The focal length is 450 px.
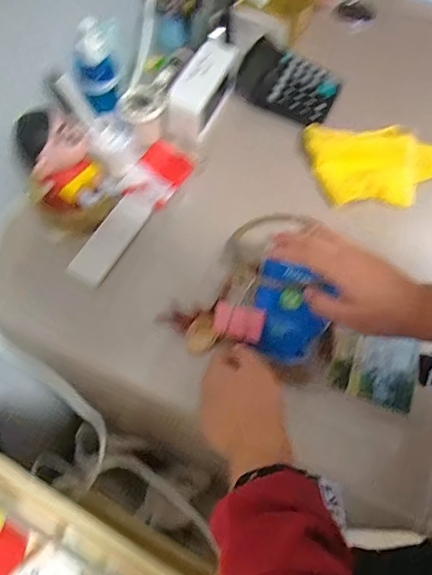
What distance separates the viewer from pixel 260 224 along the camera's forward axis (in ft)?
1.851

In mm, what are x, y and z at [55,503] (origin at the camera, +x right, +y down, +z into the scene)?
(-149, 200, 412)

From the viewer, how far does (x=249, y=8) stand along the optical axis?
0.667 meters

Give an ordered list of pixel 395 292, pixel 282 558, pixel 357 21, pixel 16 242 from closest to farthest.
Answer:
pixel 282 558 < pixel 395 292 < pixel 16 242 < pixel 357 21

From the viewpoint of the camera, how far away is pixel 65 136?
1.514ft

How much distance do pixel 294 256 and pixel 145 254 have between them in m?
0.227

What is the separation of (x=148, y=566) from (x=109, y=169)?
42.4cm

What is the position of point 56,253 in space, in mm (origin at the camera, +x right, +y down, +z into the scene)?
(-197, -42, 552)

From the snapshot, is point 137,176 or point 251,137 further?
point 251,137

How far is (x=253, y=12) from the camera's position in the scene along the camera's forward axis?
671 millimetres

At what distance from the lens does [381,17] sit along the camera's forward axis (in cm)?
77.1

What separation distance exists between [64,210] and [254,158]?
26.4cm

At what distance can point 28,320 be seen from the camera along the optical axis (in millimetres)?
509

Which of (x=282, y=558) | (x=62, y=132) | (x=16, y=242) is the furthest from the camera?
(x=16, y=242)

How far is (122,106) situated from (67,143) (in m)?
0.141

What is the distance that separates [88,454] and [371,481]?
1.710 ft

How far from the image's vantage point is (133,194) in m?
0.554

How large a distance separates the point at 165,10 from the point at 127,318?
448 mm

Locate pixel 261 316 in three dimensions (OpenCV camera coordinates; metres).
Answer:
(0.046, 0.030, 0.457)

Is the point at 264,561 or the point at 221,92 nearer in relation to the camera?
the point at 264,561

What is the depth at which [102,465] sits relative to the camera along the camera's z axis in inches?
25.23

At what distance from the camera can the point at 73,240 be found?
1.833 ft
